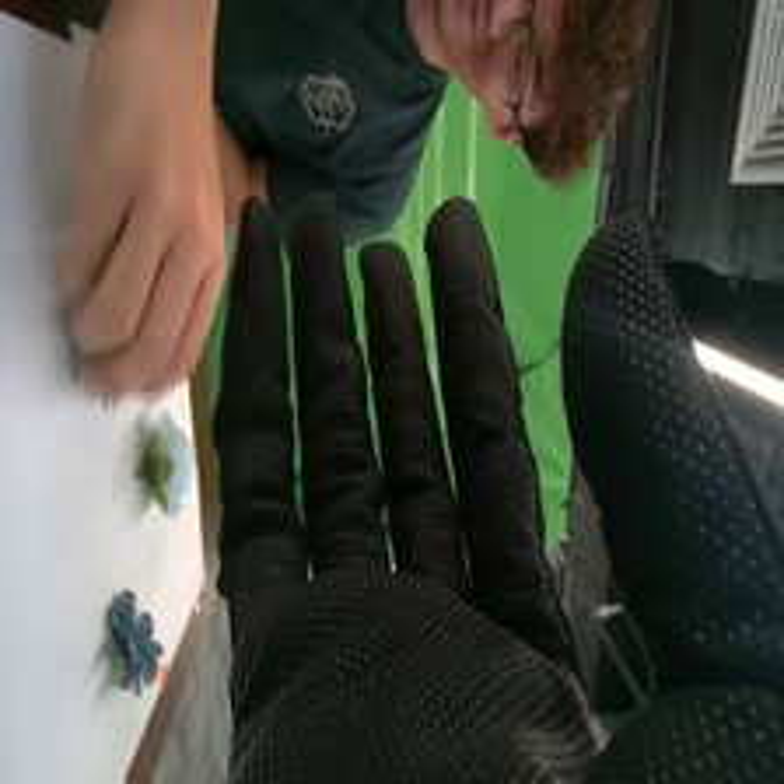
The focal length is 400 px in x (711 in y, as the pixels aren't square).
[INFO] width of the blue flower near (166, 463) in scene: 3.6cm
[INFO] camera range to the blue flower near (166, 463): 31.6cm
